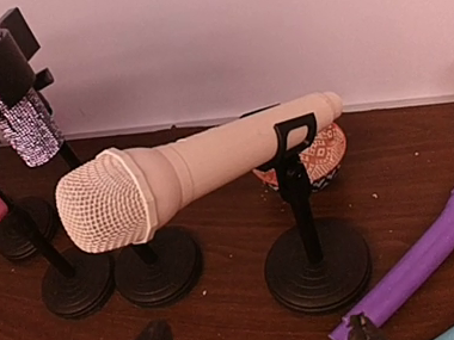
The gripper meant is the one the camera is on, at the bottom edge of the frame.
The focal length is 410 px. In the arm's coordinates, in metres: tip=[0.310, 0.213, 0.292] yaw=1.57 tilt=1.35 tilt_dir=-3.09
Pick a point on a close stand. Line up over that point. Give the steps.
Close stand: pixel (318, 270)
Spot straight below the gripper: below the picture
Offset right in the picture ≈ -0.002 m
Offset up in the picture ≈ 0.176 m
Picture right, in the arm's axes = (cos(yaw), sin(yaw)) = (cos(1.57), sin(1.57)) = (0.001, 1.000)
Picture up, in the arm's axes = (-sin(yaw), cos(yaw)) = (-1.000, 0.001)
Move = offset right · picture right + offset up · picture up = -0.002 · (0.001, 1.000) + 0.176 · (-1.000, 0.001) = (-0.176, -0.002) m
New position = tip + move = (0.310, 0.213) + (-0.176, -0.002) = (0.134, 0.211) m
Length of the move = √((-0.176)² + (-0.002)²) = 0.176 m
Lined up before moving (within 0.02 m)? 0.176 ≥ 0.02, so no
